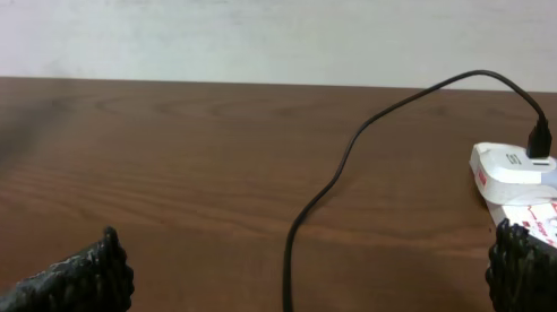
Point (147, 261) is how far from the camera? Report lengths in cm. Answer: From the lens, point (147, 261) is about 32.8 cm away.
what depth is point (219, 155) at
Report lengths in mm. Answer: From the viewpoint of this photo, point (219, 155) is 460 mm away.
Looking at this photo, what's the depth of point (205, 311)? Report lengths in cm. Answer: Point (205, 311) sits 28.2 cm from the camera.
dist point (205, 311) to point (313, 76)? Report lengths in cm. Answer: Measured point to point, point (205, 311) and point (313, 76) are 42.8 cm apart.
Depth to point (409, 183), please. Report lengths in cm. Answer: The range from the camera to point (409, 183) is 37.9 cm.
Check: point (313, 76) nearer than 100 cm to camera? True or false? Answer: true
